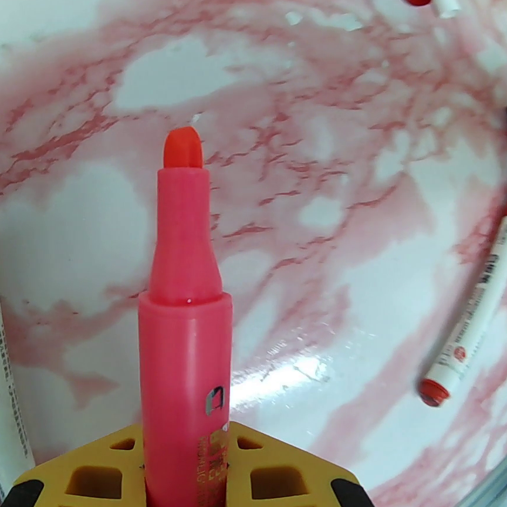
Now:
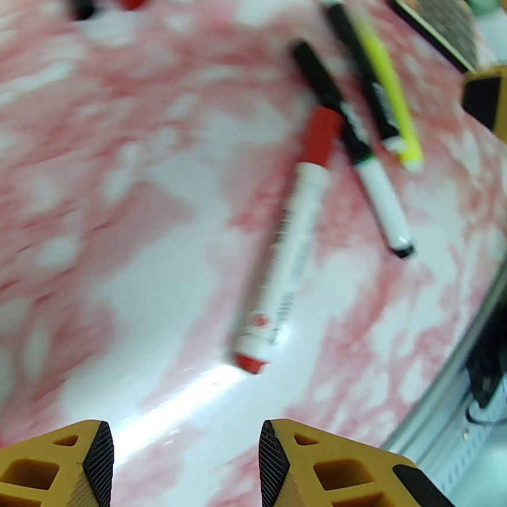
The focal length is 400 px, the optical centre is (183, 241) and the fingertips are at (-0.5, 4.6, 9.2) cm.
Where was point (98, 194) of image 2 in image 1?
[371, 168]
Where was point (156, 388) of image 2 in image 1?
[353, 399]
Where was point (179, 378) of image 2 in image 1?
[374, 393]
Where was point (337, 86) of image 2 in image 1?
out of view
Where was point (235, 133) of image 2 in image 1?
[470, 163]
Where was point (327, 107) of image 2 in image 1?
out of view
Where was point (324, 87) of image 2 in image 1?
out of view
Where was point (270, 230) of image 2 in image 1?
[477, 269]
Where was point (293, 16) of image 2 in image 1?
out of view
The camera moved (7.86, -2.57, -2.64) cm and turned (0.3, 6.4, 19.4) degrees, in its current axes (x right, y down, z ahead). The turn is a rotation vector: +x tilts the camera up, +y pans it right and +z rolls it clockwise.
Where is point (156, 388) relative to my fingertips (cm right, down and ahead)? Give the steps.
Same point in image 1: (353, 399)
Lens distortion: too large to triangulate
Estimated depth ≈ 16.7 cm
Right of the camera ≈ -1.2 cm
Down from the camera ≈ 6.5 cm
Offset = (right, down, depth) - fingertips = (-1.2, 6.5, 16.7) - (-0.5, 4.6, 9.2) = (-0.7, 1.9, 7.5) cm
Would the fingertips close on that exact spot? no
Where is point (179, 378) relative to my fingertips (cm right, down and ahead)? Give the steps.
Same point in image 1: (374, 393)
Lens distortion: too large to triangulate
Estimated depth ≈ 17.1 cm
Right of the camera ≈ -0.2 cm
Down from the camera ≈ 6.1 cm
Offset = (right, down, depth) - fingertips = (-0.2, 6.1, 17.1) - (-0.5, 4.6, 9.2) = (0.3, 1.5, 7.9) cm
Would the fingertips close on that exact spot? no
